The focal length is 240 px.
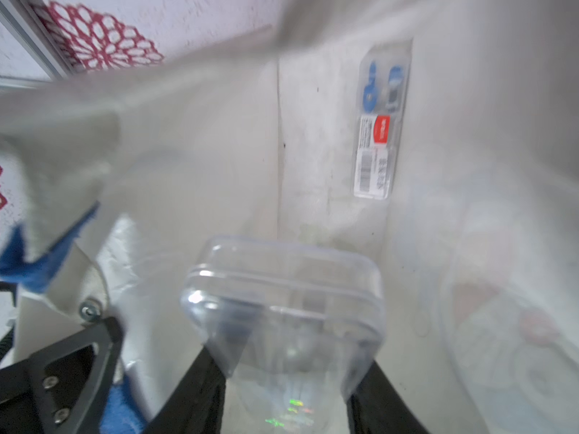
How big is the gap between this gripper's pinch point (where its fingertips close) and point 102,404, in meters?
0.136

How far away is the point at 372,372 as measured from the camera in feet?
0.245

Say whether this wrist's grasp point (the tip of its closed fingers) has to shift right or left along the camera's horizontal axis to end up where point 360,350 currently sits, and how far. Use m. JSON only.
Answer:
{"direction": "right", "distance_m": 0.021}

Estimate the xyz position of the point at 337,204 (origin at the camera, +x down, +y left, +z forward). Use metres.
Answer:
(-0.013, -0.054, 0.273)

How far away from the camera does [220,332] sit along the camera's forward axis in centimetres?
7.2

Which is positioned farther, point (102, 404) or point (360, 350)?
point (102, 404)

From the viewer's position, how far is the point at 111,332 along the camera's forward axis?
5.78 inches

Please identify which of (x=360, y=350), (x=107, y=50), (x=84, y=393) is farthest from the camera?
(x=107, y=50)

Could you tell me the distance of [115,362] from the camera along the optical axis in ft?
0.485

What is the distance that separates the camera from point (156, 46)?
1.352ft

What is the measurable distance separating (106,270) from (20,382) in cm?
8.1

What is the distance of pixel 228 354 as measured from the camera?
78 millimetres

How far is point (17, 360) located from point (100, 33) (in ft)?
1.439

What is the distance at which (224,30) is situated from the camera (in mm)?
394

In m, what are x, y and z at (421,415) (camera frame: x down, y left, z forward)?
(0.166, -0.118, 0.222)

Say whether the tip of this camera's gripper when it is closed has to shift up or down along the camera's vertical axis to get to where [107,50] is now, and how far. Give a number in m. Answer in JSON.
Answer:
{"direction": "up", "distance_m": 0.319}

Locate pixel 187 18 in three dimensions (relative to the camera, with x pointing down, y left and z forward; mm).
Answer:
(-287, 159, 369)

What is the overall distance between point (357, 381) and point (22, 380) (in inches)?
8.15

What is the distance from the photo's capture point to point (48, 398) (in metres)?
0.148

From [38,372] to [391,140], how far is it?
30.6cm

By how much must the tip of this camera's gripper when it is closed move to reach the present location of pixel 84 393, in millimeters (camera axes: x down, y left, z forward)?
(49, 121, 48)

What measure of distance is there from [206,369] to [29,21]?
0.516 metres

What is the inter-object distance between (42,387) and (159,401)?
0.072m

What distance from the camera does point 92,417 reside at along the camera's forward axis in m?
0.144

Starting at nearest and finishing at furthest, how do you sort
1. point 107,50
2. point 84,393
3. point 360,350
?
point 360,350, point 84,393, point 107,50

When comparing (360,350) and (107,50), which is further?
(107,50)

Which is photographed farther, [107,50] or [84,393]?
[107,50]
